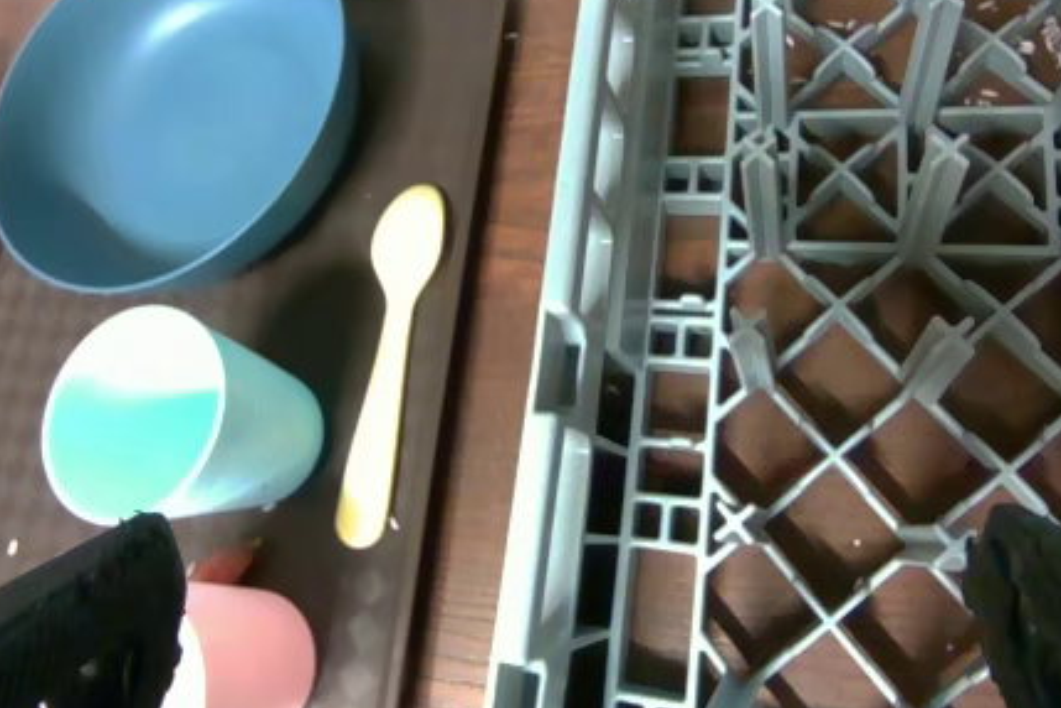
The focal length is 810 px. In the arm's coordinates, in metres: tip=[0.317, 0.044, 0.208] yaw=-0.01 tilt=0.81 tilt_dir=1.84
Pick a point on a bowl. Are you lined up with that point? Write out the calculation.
Bowl: pixel (176, 100)
Going straight down, the gripper lands at: (733, 577)
Gap right in the image ≈ -0.280 m
Gap up in the image ≈ 0.241 m
Image right, in the arm's axes = (cos(yaw), sin(yaw)) = (cos(-0.01), sin(-0.01)) = (1.000, -0.010)
Image up, in the arm's axes = (-sin(yaw), cos(yaw)) = (0.010, 1.000)
Move = gap right × image right + gap up × image up = -0.280 × (1.000, -0.010) + 0.241 × (0.010, 1.000) = (-0.278, 0.244) m
Target = tip + move = (0.317, 0.044) + (-0.278, 0.244) = (0.039, 0.288) m
Distance to move = √((-0.278)² + 0.244²) = 0.370 m
Lined up (within 0.02 m)? 0.370 ≥ 0.02, so no
